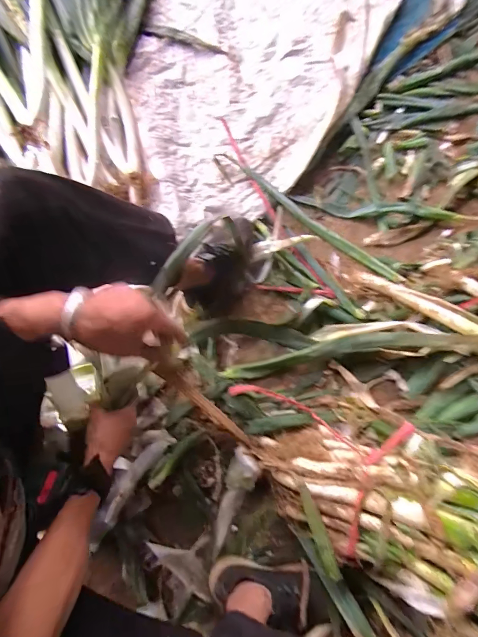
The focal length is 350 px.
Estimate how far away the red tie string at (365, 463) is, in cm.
67.8
